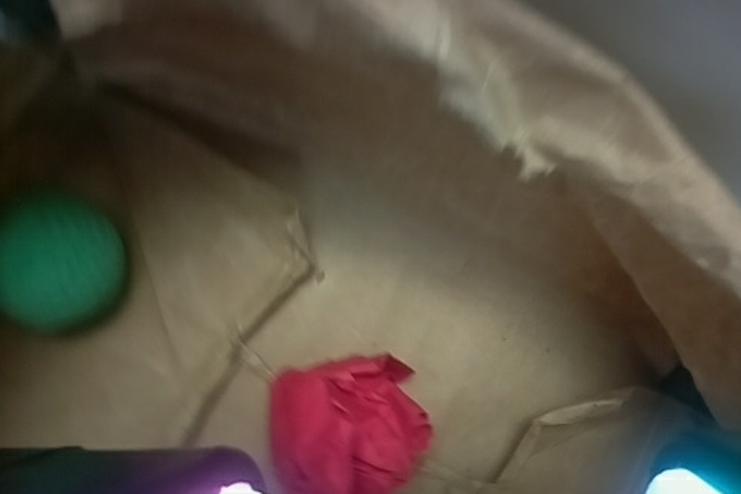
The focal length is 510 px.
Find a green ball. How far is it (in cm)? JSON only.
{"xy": [51, 250], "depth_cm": 13.3}
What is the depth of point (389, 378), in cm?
15.3
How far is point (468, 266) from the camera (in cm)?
18.4
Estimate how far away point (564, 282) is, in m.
0.186
